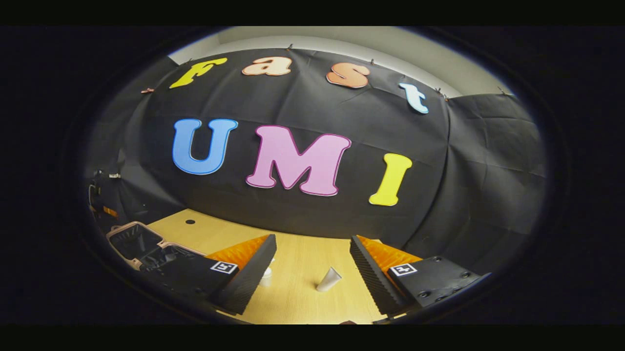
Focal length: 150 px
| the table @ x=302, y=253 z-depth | 590 millimeters. |
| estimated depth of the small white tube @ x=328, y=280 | 337 millimeters. |
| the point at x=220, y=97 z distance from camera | 432 millimeters. |
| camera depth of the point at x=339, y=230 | 708 millimeters. |
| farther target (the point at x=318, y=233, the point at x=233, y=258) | The point at x=318, y=233. |
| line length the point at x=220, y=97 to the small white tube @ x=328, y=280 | 918 millimeters. |
